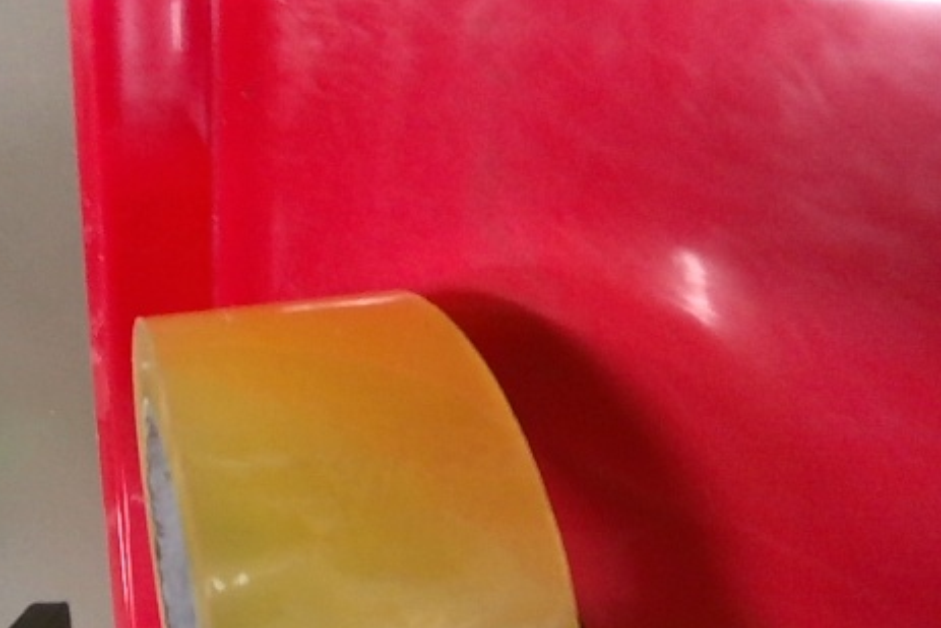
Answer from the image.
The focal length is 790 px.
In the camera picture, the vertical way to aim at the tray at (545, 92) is up.
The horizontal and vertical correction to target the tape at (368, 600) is 1.1 centimetres to the right and 3.3 centimetres up.
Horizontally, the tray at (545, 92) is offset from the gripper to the right.
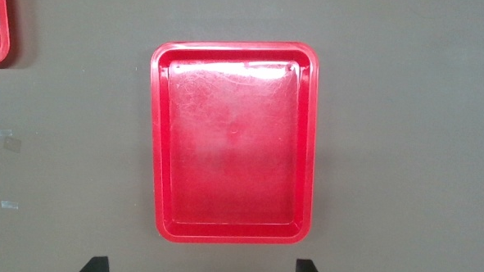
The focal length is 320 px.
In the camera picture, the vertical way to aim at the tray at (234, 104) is up.
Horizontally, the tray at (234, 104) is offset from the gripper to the right.
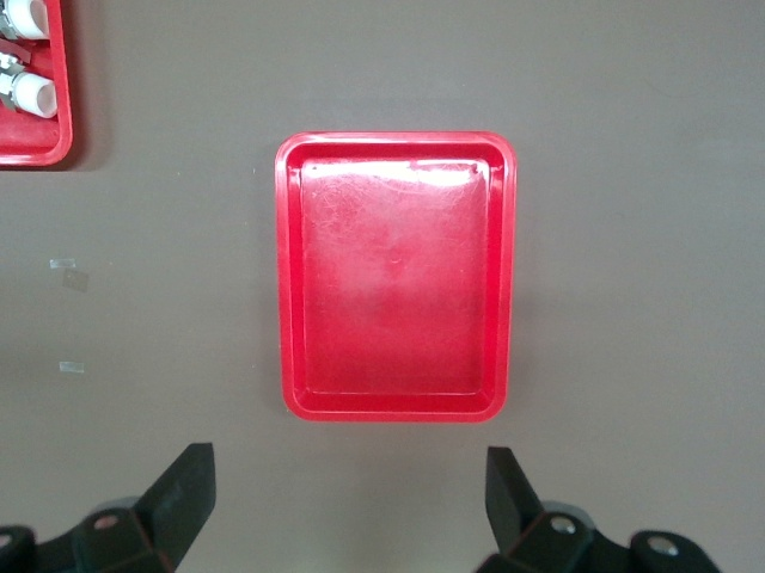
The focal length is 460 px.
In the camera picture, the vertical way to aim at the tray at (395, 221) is up.
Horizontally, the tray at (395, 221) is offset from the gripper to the right.
